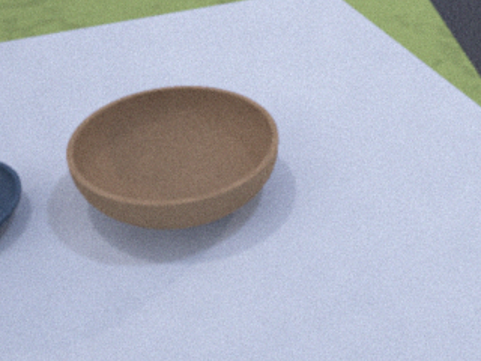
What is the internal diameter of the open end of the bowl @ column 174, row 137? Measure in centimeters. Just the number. 8.8
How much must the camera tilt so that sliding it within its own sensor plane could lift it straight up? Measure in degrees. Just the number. 38
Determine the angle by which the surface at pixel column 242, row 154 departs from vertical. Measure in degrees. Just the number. 54
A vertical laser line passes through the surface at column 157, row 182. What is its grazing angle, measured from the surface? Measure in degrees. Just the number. 90
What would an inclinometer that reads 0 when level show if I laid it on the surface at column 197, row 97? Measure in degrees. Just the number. 83
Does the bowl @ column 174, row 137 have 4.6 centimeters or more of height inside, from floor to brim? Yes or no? No
